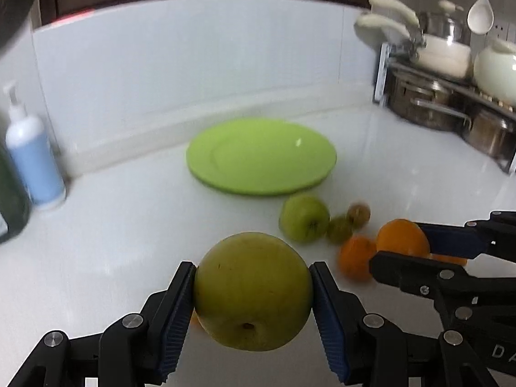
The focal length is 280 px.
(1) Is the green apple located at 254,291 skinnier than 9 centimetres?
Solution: yep
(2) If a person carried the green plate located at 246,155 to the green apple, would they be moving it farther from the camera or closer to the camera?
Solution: closer
